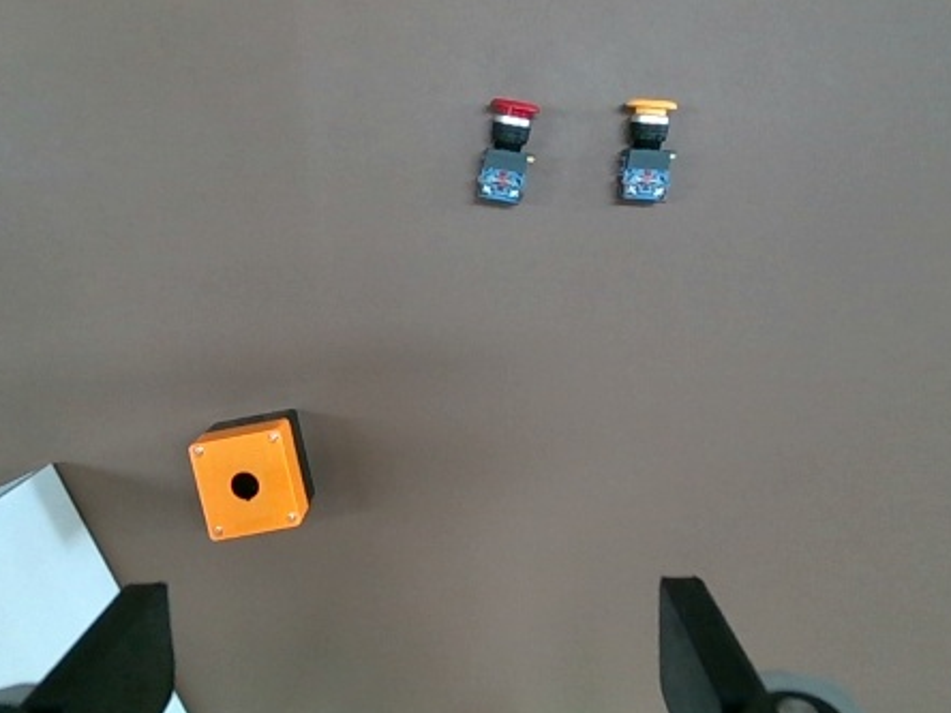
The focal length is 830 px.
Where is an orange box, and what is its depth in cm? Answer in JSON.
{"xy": [253, 476], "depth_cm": 63.7}
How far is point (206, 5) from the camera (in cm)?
64.6
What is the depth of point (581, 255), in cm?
66.8
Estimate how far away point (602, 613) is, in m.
0.705
